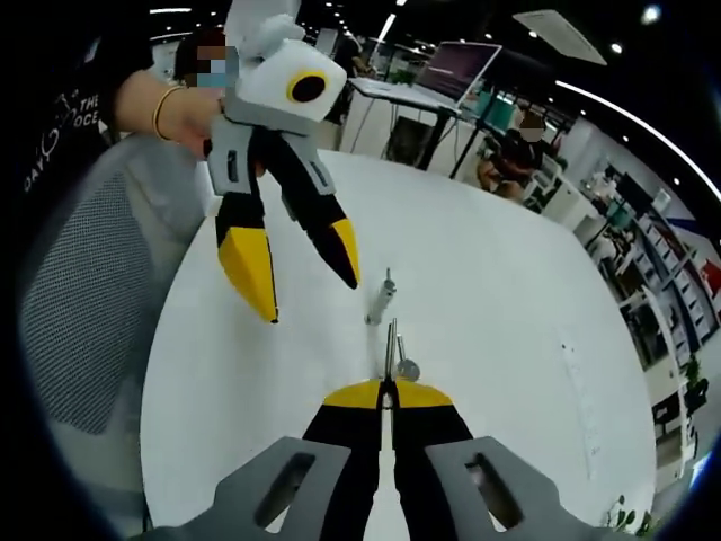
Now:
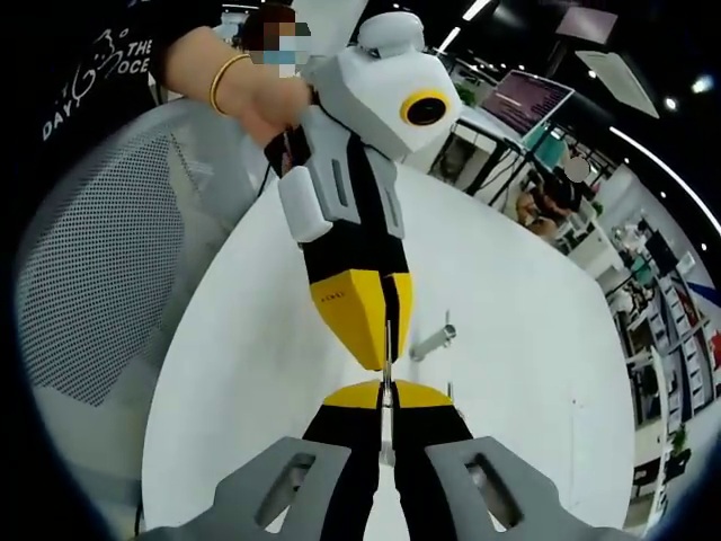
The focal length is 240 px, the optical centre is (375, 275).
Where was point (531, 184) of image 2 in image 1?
[488, 151]
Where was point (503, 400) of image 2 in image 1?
[480, 356]
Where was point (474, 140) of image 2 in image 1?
[419, 117]
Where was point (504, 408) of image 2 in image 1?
[483, 364]
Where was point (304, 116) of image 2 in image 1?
[212, 123]
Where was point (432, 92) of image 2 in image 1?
[308, 72]
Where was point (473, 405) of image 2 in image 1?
[446, 365]
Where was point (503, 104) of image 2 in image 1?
[436, 76]
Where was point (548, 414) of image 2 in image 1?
[537, 364]
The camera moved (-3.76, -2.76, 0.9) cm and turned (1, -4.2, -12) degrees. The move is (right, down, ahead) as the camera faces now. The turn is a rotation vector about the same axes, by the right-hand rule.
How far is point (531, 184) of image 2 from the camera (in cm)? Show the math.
Same point in image 1: (488, 151)
Lens distortion: too large to triangulate
Estimated depth: about 172.9 cm
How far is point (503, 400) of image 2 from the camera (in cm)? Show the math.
Same point in image 1: (480, 356)
Lens distortion: too large to triangulate
Estimated depth: about 23.9 cm
